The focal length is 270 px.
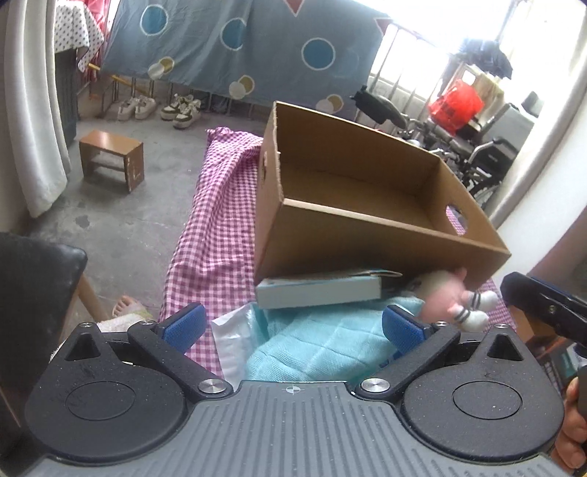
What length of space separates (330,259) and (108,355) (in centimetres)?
24.1

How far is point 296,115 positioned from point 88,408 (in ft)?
1.532

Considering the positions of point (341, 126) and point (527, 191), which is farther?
point (527, 191)

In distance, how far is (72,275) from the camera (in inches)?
10.86

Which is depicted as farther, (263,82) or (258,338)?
(263,82)

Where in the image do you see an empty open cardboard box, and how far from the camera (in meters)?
(367, 205), 0.483 meters

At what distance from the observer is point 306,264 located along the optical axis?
28.7 centimetres

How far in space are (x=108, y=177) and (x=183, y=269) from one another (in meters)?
1.026

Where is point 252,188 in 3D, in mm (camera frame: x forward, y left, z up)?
(416, 65, 84)

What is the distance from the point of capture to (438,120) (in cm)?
124.3

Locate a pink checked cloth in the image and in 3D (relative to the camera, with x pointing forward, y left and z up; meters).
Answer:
(217, 228), at (0.337, 0.097, 0.018)

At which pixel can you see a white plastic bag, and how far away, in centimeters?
[230, 341], 24.3 centimeters

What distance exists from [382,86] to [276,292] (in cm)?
182.2

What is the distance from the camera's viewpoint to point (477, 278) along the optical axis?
0.354 m

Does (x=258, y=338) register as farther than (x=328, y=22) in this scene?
No

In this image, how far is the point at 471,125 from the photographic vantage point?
137.7 cm

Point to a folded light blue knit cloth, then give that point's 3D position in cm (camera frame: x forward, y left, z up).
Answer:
[323, 345], at (19.3, -2.1, -7.6)

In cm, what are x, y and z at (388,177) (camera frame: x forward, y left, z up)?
(53.4, -19.2, 13.3)

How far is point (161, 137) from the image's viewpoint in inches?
50.32

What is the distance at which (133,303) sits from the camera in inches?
24.78

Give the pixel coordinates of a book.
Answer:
(319,291)

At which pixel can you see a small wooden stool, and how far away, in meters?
(113, 142), 0.853 meters

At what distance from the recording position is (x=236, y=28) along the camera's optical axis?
121.0 cm
